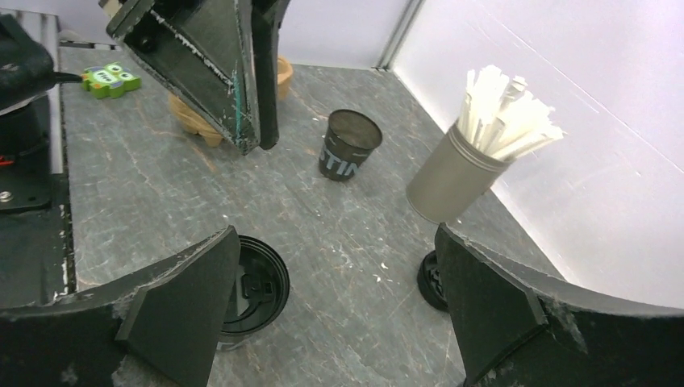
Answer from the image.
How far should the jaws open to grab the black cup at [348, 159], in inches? 2.8 in
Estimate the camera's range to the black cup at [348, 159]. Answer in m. 0.519 m
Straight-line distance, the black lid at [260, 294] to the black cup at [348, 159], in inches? 10.5 in
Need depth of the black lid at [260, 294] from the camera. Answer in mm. 309 mm
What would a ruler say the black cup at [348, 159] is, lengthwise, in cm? 11.0 cm
